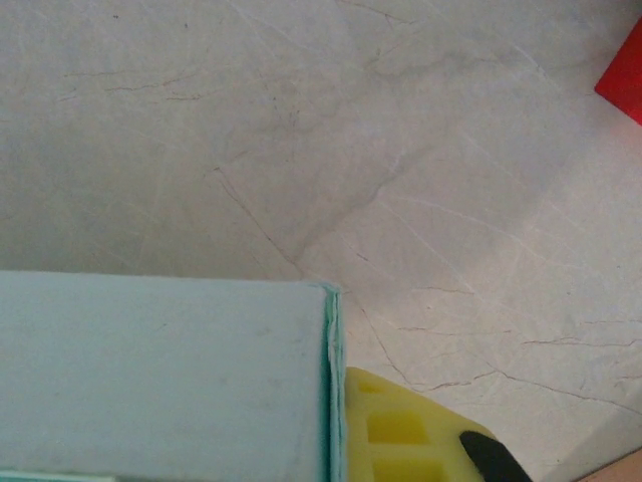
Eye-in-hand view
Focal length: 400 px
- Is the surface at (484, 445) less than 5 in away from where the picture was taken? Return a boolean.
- True
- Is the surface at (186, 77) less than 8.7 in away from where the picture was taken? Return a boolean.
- True
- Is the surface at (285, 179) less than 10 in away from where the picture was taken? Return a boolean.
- True
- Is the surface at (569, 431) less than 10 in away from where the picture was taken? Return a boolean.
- True
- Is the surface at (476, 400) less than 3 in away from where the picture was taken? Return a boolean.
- False
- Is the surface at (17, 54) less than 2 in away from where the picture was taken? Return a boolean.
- False
